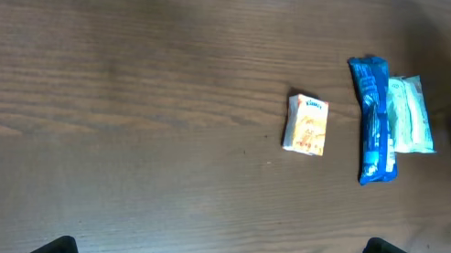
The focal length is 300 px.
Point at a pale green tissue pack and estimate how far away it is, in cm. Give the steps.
Pixel: (405, 103)
Opposite edges: (399, 78), (415, 152)
Apparent span = sqrt((415 - 399)^2 + (152 - 78)^2) = 76 px
Physical span: about 12.0 cm
Distance from the camera = focal length * physical span / apparent span = 300 * 12.0 / 76 = 47.4 cm
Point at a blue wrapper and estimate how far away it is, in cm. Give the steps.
Pixel: (369, 68)
Opposite edges: (367, 58), (379, 181)
Apparent span = sqrt((379 - 367)^2 + (181 - 58)^2) = 124 px
Physical span: about 18.8 cm
Distance from the camera = focal length * physical span / apparent span = 300 * 18.8 / 124 = 45.5 cm
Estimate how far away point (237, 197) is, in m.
0.384
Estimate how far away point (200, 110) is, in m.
0.377
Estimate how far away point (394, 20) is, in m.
0.502
